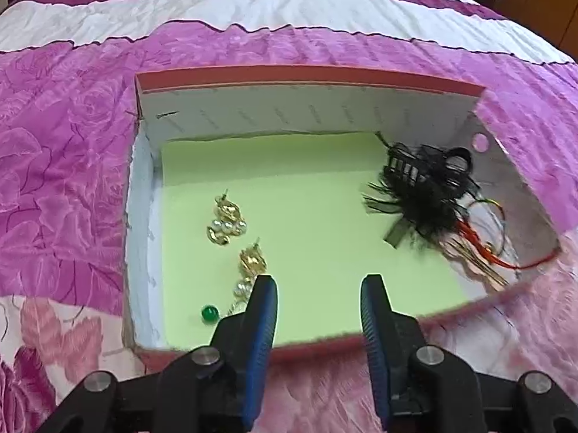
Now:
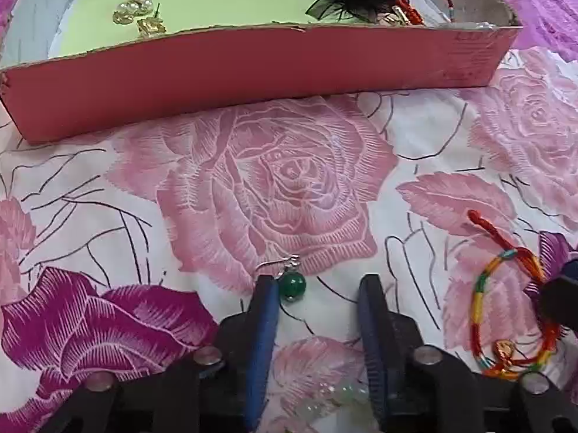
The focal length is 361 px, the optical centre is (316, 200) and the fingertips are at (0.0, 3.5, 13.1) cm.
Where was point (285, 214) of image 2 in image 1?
out of view
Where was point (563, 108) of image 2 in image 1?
out of view
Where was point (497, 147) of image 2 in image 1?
[528, 363]
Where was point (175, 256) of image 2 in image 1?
out of view
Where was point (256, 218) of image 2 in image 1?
out of view
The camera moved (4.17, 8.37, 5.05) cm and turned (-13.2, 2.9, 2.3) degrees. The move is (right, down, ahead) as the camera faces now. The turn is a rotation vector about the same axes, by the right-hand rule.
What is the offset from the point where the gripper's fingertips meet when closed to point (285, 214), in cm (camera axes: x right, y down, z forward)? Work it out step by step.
Match in image 1: out of view, so can't triangulate
Depth: about 13.5 cm
Right of the camera = (x - centre x) * depth / focal length = (285 - 316) * 13.5 / 361 = -1.2 cm
Down from the camera = (y - centre y) * depth / focal length = (214 - 200) * 13.5 / 361 = 0.5 cm
Offset = (right, down, depth) - fingertips = (-1.2, 0.5, 13.5) - (0.0, 3.5, 13.1) = (-1.2, -3.0, 0.4) cm
Between the fingers? no
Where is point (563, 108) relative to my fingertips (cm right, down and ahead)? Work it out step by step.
Match in image 1: out of view, so can't triangulate
Depth: about 21.2 cm
Right of the camera: about 18.1 cm
Down from the camera: about -6.7 cm
Offset = (right, down, depth) - fingertips = (18.1, -6.7, 21.2) - (0.0, 3.5, 13.1) = (18.1, -10.2, 8.1) cm
Between the fingers? no
